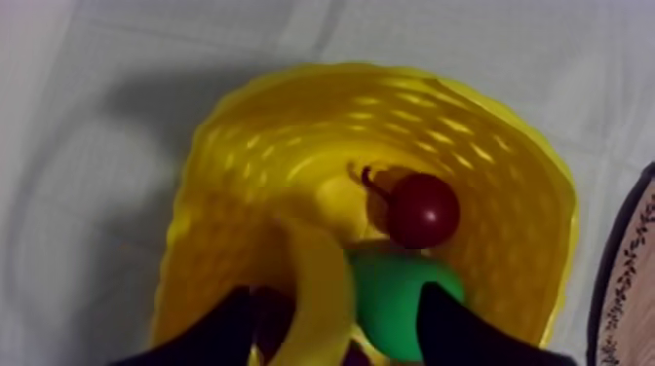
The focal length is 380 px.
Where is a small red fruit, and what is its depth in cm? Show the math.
Pixel: (424, 209)
Endpoints: (406, 247), (412, 170)
Size in the image = √((412 - 406)² + (247 - 170)²) = 77 px
True size ≈ 5.1 cm
Distance = focal length · true size / size in the image = 380 · 5.1 / 77 = 25.2 cm
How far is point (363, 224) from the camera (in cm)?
25.9
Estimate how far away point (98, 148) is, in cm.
28.2
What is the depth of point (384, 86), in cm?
18.1
